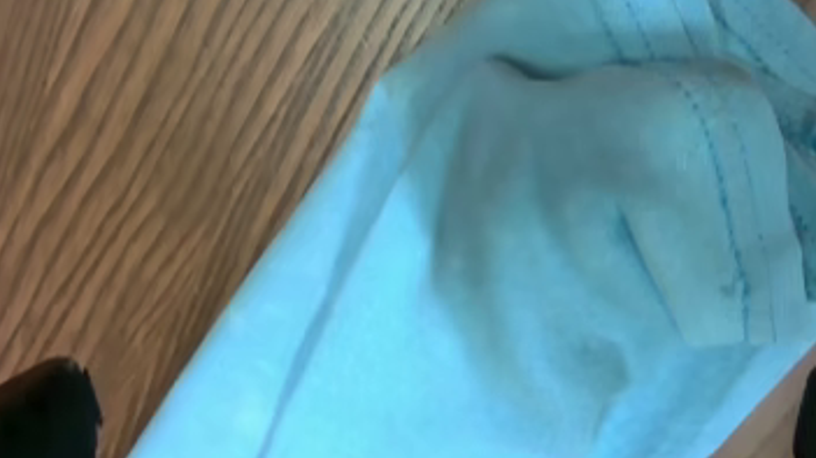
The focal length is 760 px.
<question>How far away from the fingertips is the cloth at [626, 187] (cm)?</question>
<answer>7.7</answer>
